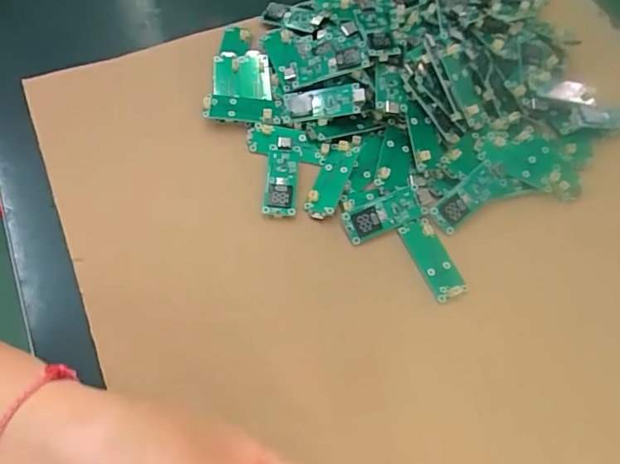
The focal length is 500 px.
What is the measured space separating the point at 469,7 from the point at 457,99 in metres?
0.083

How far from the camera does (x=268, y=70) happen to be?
1.054 feet

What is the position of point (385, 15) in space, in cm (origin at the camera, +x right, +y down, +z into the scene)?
(4.7, -13.5, 31.4)

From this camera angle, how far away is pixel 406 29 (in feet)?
1.063

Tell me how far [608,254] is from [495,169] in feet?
0.288

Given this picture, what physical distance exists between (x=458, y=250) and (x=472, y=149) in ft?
0.207

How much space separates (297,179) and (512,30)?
0.182 m

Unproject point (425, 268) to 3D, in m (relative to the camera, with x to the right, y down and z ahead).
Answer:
(0.064, 0.020, 0.278)

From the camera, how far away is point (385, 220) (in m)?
0.286

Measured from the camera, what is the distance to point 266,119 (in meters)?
0.309

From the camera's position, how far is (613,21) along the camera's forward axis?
1.255 feet

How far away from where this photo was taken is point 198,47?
0.332m

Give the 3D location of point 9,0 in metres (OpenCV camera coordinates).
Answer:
(-0.215, -0.166, 0.360)

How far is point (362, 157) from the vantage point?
30.4cm

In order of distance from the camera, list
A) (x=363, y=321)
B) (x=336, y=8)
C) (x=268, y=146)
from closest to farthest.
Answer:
(x=363, y=321)
(x=268, y=146)
(x=336, y=8)

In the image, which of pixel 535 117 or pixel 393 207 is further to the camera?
pixel 535 117

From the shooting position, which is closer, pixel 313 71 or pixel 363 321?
pixel 363 321

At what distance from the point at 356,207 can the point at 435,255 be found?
2.04 inches

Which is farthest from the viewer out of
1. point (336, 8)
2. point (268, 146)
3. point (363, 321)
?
point (336, 8)

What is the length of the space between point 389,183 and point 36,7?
0.948 ft

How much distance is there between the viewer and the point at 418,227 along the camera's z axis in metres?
0.286

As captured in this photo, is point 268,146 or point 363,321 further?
point 268,146

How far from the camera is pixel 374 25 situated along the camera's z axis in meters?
0.308
